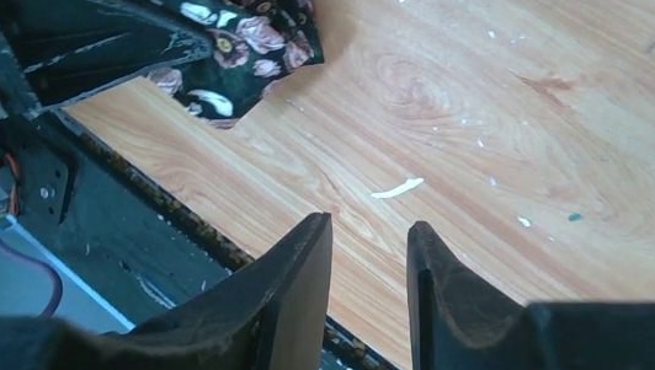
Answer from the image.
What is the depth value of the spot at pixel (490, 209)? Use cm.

27.2 centimetres

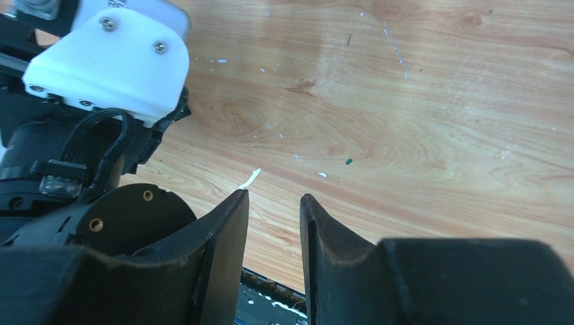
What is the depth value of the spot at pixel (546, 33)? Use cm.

15.5 centimetres

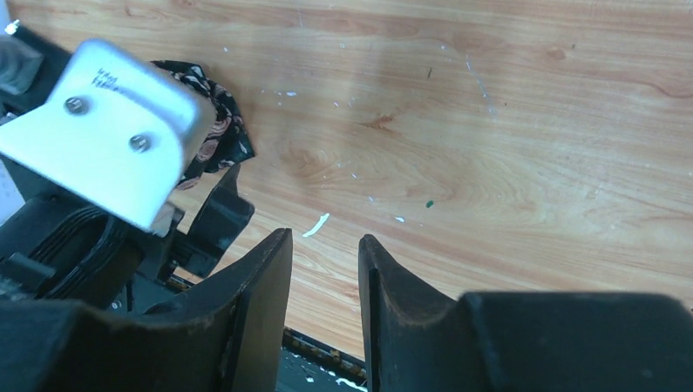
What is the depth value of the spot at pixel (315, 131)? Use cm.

28.6 centimetres

